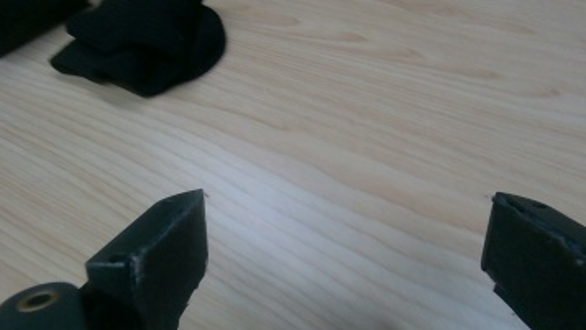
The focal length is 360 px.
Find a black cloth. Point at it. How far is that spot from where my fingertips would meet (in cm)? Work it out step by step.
Where the fingertips would meet: pixel (337, 215), depth ≈ 11.2 cm
Black cloth: pixel (150, 43), depth ≈ 19.5 cm
Ahead = object depth − fingertip depth = 19.5 − 11.2 = 8.3 cm
Right of the fingertips ≈ -9.6 cm
Down from the fingertips ≈ -9.0 cm
Distance = √(ahead² + right² + down²) = √(8.3² + (-9.6)² + (-9.0)²) = 15.6 cm
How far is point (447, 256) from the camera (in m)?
0.144
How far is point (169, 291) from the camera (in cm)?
7.4
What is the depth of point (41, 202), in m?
0.163
